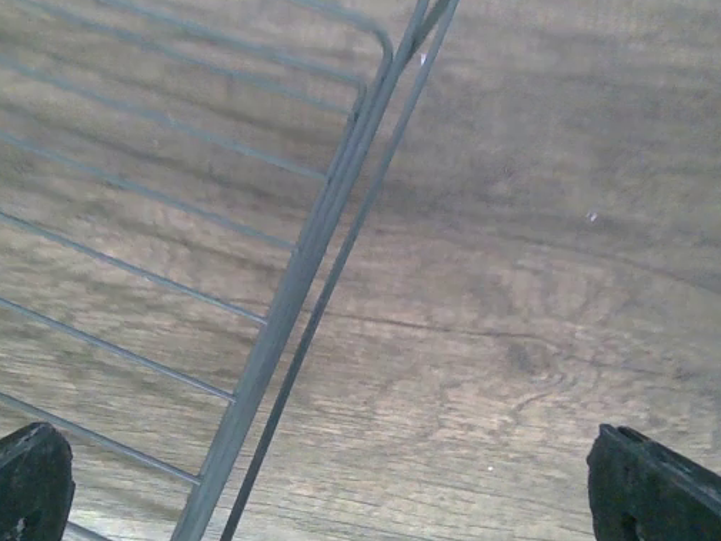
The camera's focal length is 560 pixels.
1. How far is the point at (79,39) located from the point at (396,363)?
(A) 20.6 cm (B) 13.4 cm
A
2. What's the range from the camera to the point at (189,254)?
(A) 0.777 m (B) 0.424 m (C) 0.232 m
C
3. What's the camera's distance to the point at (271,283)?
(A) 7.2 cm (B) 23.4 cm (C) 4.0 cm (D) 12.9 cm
B
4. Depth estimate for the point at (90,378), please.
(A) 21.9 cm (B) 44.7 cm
A
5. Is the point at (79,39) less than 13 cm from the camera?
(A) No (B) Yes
A
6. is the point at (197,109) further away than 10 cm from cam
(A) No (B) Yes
B
